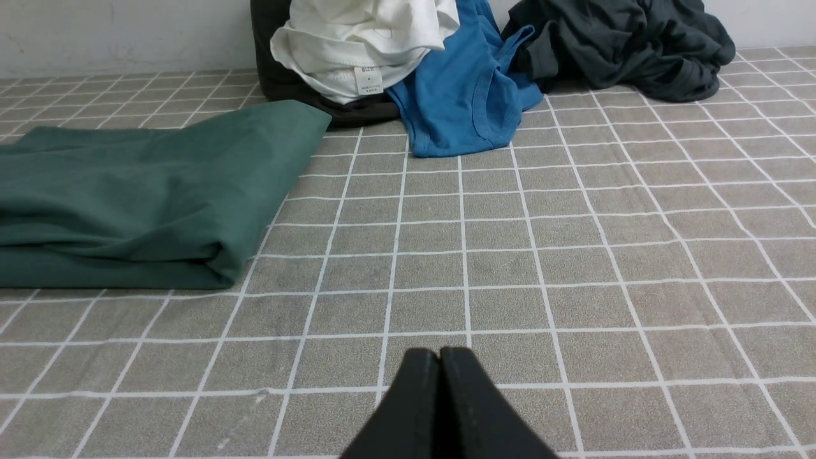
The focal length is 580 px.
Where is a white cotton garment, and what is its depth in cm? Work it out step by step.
Location: (341, 36)
Endpoints: (271, 51), (428, 51)
Apparent span = 428 - 271 = 157 px
True span ≈ 16.5 cm
Distance = focal length * true span / apparent span = 580 * 16.5 / 157 = 61.0 cm
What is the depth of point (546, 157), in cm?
52.2
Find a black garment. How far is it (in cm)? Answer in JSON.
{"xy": [653, 45], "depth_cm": 65.4}
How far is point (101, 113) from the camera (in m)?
0.658
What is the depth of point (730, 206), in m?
0.440
